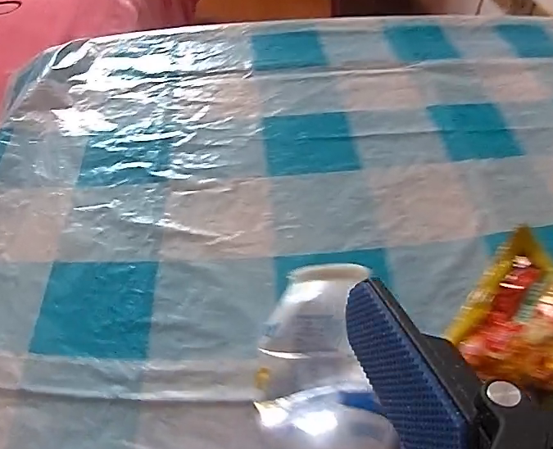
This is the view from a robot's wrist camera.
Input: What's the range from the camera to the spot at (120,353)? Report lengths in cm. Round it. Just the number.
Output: 21
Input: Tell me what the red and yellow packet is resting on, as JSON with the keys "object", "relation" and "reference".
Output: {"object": "red and yellow packet", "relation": "on", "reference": "checked tablecloth"}
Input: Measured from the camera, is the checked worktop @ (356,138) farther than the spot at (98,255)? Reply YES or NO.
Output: YES
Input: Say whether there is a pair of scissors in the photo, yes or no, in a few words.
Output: No, no scissors visible.
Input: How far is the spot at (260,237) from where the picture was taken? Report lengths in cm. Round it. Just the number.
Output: 26
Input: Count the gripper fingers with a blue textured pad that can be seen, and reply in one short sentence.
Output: There is one gripper finger with a blue textured pad in view.
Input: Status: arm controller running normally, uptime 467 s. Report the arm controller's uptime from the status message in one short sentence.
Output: The arm controller's uptime is 467 s.
